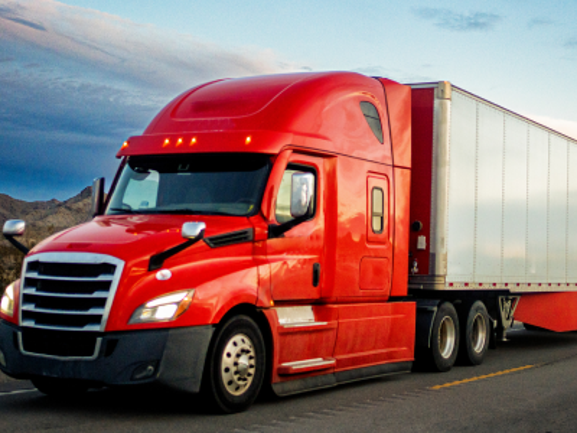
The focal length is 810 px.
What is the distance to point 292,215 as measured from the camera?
28.0 ft

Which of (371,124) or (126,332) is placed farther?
(371,124)

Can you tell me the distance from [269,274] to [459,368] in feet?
16.6

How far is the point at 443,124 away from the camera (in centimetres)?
1140

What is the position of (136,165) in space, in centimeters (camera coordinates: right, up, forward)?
(-168, 57, 912)

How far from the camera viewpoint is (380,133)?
10665 mm

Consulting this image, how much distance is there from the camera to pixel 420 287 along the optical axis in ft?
37.0

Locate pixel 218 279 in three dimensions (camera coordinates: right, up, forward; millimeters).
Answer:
(-659, -594, 7741)

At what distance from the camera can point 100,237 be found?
306 inches

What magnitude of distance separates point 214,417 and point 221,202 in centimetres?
217

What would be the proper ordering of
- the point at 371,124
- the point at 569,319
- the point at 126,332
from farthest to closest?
the point at 569,319, the point at 371,124, the point at 126,332

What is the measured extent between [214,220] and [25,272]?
6.03 feet

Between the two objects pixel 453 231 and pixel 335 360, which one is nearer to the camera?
pixel 335 360

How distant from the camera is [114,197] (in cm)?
906

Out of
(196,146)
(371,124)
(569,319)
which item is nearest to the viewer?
(196,146)

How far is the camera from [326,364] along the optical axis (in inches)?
359

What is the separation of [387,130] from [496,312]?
14.5 feet

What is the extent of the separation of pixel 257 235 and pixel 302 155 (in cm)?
130

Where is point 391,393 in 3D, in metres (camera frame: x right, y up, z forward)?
(1.23, -2.11, 9.59)

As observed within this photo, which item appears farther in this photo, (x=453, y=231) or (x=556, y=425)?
(x=453, y=231)

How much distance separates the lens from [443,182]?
11.3 m

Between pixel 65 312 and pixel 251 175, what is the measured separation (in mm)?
2331

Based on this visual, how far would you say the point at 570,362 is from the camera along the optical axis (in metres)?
13.0
